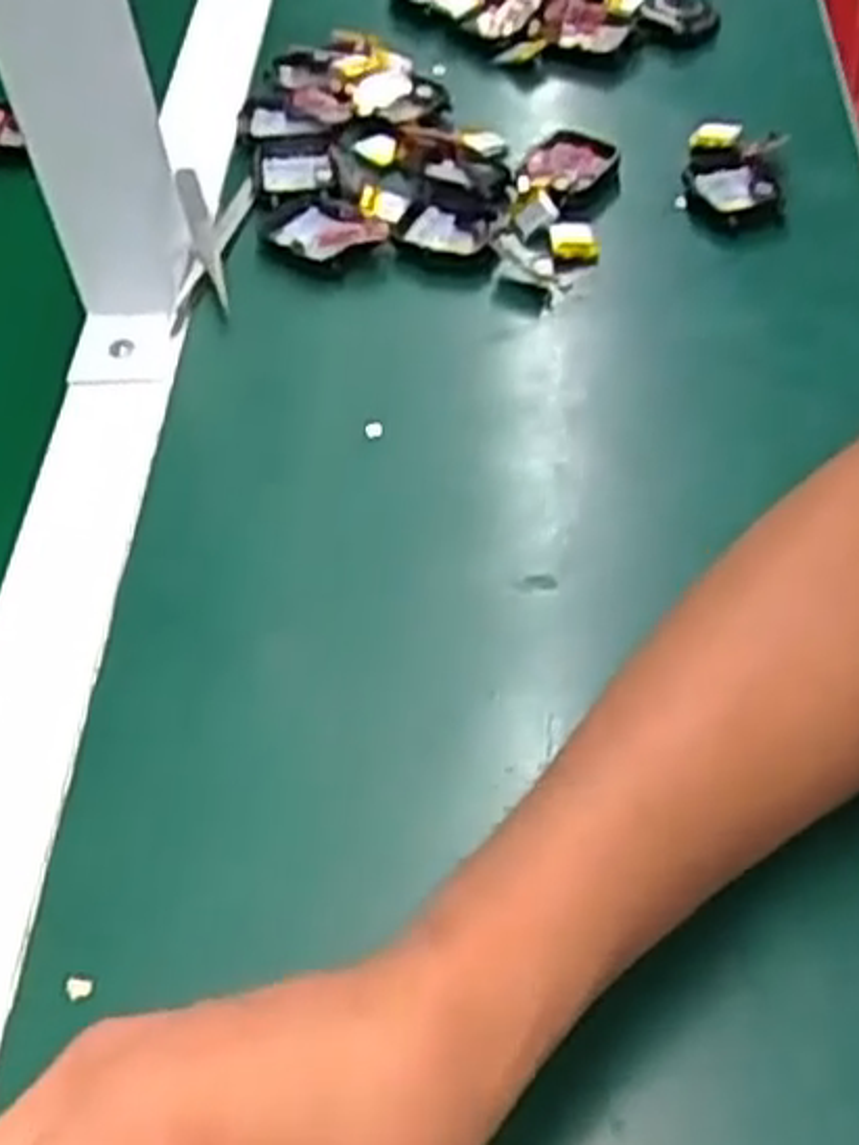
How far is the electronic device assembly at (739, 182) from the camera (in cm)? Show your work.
Endpoints: (731, 121), (731, 230)
Actual span ~ 5.0 cm
Span in the image = 230 - 121 = 109 px
Focal length ~ 1340 px
Depth = focal length * actual span / span in the image = 1340 * 5.0 / 109 = 61.5 cm
